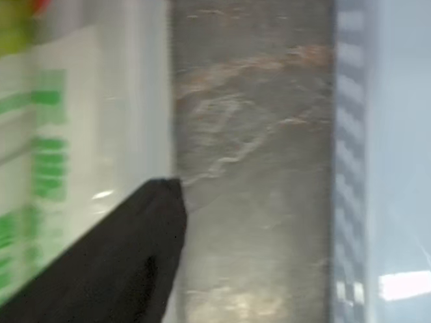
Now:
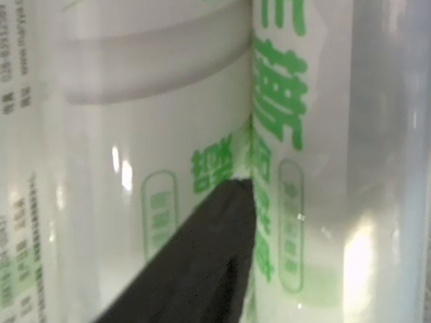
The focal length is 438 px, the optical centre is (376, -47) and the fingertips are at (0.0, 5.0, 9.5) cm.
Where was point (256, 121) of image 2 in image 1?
[32, 197]
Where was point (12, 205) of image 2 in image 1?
out of view
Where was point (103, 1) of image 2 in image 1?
out of view
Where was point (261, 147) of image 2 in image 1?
[35, 213]
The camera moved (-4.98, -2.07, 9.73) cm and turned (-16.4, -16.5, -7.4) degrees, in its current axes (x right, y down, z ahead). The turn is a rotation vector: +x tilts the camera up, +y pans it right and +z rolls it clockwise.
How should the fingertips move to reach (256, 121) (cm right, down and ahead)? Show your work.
Match in image 1: (32, 197)
Lens distortion: small, but non-square pixels can throw off triangulation
Estimated depth ≈ 10.5 cm
Right of the camera ≈ -2.9 cm
Down from the camera ≈ 3.8 cm
Offset = (right, down, depth) - fingertips = (-2.9, 3.8, 10.5) - (0.0, 5.0, 9.5) = (-2.9, -1.2, 1.0) cm
If I closed now, would that point be between the fingertips? maybe
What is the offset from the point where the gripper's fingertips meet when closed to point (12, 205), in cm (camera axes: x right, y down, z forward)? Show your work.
Match in image 1: out of view, so can't triangulate
Estimated depth ≈ 10.2 cm
Right of the camera ≈ -8.5 cm
Down from the camera ≈ 5.5 cm
Offset = (right, down, depth) - fingertips = (-8.5, 5.5, 10.2) - (0.0, 5.0, 9.5) = (-8.5, 0.5, 0.7) cm
If I closed now, would that point be between the fingertips? no
